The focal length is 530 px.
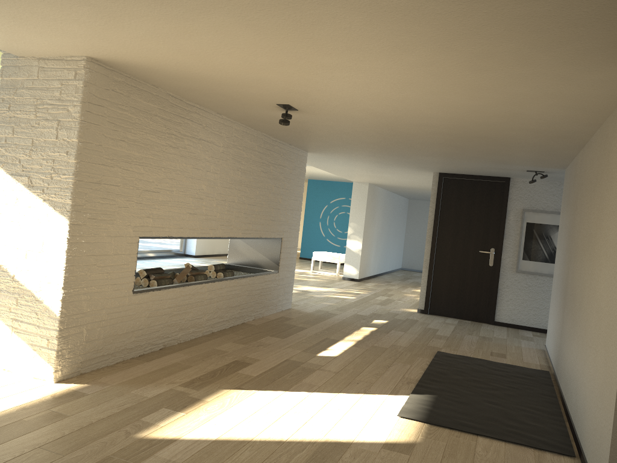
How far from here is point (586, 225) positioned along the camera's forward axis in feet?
12.1

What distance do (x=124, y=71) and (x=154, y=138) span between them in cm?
54

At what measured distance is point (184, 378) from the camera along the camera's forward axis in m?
3.54

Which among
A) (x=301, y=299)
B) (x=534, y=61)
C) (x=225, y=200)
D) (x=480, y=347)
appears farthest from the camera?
(x=301, y=299)

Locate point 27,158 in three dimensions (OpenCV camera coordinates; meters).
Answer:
(-1.74, -0.41, 3.30)

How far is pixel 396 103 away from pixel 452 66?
92 centimetres

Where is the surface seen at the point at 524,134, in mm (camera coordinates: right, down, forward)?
(1655, -688, 4094)

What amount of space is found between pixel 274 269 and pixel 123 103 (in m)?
3.13

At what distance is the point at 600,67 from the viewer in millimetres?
2402

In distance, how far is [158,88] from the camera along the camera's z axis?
381 centimetres

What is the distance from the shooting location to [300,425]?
116 inches

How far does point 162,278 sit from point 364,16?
3153mm

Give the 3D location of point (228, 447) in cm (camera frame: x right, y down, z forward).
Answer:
(-39, 107, 258)

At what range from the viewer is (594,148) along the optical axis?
374 centimetres

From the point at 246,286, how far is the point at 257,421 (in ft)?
8.49

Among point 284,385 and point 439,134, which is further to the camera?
point 439,134

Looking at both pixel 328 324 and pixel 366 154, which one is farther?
pixel 366 154

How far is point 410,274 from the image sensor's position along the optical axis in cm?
1367

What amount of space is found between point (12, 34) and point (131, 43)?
2.20 feet

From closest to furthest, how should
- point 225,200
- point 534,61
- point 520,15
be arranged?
point 520,15 → point 534,61 → point 225,200

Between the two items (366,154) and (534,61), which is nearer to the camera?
(534,61)

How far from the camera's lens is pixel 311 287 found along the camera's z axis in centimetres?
892

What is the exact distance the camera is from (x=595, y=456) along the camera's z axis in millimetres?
2544
